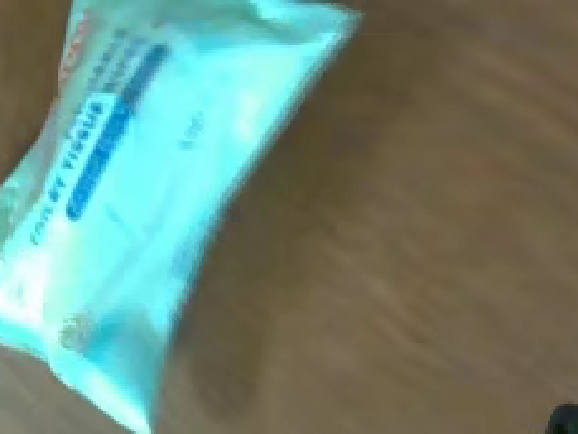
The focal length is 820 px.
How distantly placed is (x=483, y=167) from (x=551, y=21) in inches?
1.56

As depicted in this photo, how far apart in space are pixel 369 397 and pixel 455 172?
6.1 cm

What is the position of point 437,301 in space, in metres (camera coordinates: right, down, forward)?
(0.036, 0.021, 0.220)

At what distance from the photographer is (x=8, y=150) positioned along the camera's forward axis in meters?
0.248

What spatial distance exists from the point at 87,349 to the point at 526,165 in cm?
11.8

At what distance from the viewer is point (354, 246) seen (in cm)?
22.5

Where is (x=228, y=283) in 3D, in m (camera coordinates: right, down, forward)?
(-0.018, 0.018, 0.232)

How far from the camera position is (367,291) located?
0.735 ft

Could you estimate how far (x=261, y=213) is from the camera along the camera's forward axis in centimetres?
23.0

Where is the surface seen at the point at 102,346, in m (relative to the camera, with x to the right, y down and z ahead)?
(-0.048, 0.034, 0.209)

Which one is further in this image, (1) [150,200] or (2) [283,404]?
(2) [283,404]

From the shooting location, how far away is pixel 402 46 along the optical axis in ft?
0.734

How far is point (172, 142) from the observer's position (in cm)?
20.5

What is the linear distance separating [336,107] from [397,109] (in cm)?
1.6

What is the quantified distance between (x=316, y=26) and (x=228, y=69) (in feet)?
0.080

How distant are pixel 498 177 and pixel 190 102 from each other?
0.258 ft

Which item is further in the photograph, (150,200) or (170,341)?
(170,341)

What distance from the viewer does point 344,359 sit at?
0.737 feet

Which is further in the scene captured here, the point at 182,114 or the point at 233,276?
the point at 233,276

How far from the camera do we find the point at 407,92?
8.78 inches

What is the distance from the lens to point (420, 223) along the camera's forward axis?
0.222 m
